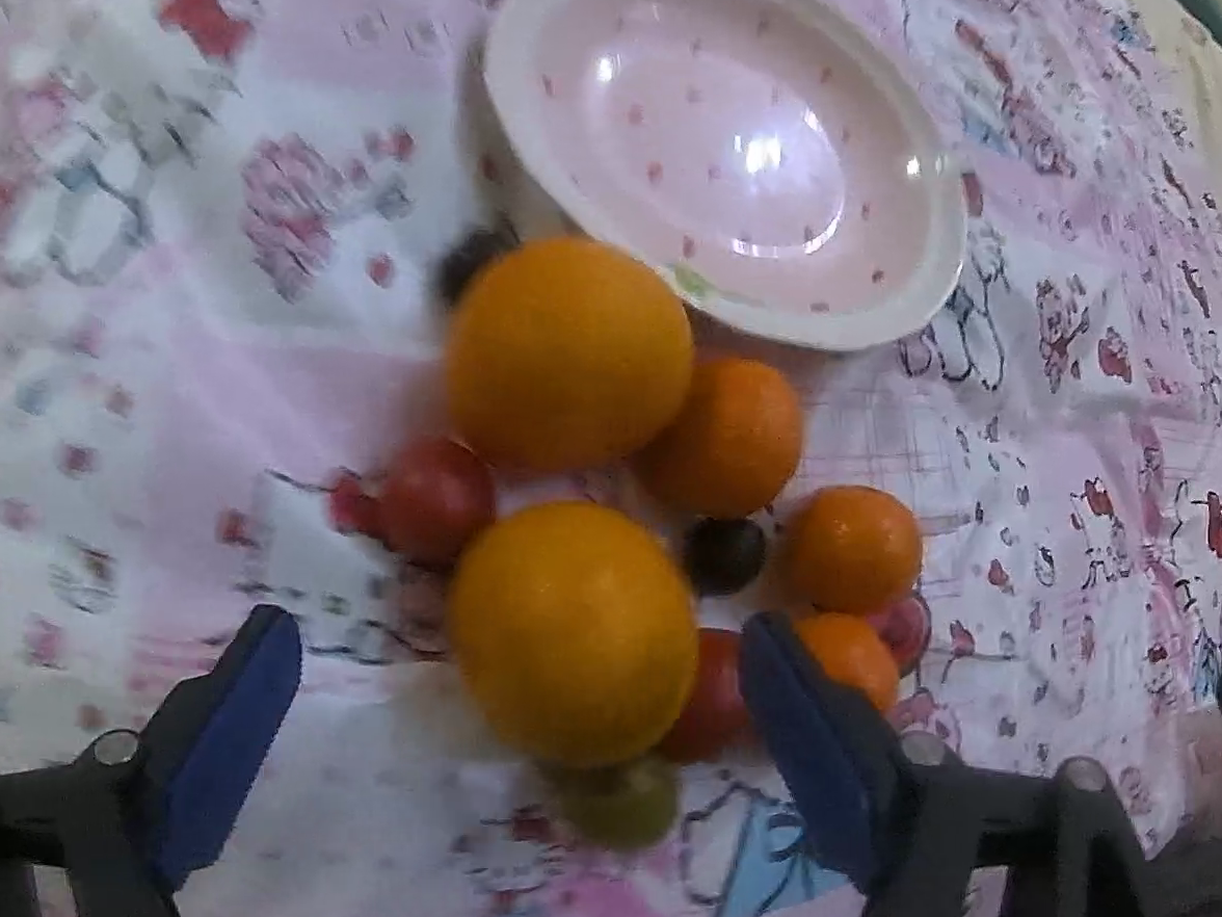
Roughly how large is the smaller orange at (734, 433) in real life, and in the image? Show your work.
Actual size ~ 4.7 cm
Opposite edges: (683, 511), (777, 370)
Size in the image = sqrt((777 - 683)**2 + (511 - 370)**2) = 169 px
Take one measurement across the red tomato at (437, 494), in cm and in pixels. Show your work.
Actual size ~ 3.2 cm
Opposite edges: (389, 546), (475, 455)
Size in the image = sqrt((475 - 389)**2 + (546 - 455)**2) = 125 px
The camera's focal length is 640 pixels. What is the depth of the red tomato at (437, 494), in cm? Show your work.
Depth = focal length * actual size / size in the image = 640 * 3.2 / 125 = 16.4 cm
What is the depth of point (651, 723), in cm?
12.7
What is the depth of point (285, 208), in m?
0.17
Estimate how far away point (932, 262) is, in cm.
20.3
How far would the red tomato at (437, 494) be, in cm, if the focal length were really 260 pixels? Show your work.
Depth = focal length * actual size / size in the image = 260 * 3.2 / 125 = 6.7 cm
